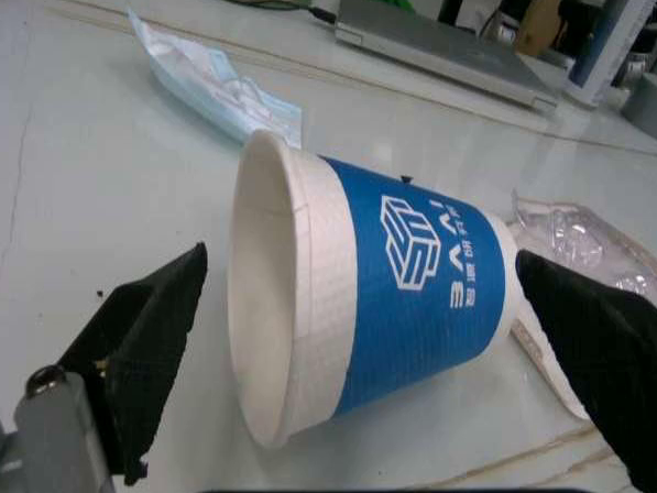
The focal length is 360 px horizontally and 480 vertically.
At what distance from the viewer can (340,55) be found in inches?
17.17

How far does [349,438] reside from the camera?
153 mm

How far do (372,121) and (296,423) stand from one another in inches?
10.83

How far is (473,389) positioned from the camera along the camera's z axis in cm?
18.4

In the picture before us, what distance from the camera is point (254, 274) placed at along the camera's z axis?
0.167m

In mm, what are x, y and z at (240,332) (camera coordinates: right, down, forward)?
(-40, 29, 160)

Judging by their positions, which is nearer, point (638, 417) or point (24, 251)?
point (638, 417)

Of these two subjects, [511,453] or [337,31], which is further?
[337,31]

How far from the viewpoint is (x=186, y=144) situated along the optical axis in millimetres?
252

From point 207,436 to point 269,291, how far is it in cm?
5.2

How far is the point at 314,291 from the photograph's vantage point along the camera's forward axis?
103 mm

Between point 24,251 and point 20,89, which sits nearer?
point 24,251

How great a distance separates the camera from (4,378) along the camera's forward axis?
13.4cm

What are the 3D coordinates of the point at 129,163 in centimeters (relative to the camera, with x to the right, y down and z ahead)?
(-12.7, -4.0, 22.5)

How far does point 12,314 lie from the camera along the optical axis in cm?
14.9

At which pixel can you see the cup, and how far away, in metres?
(371,282), 0.114 metres

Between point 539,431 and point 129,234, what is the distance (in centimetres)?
22.6

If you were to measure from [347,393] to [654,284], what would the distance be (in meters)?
0.298

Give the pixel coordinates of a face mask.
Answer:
(221, 73)
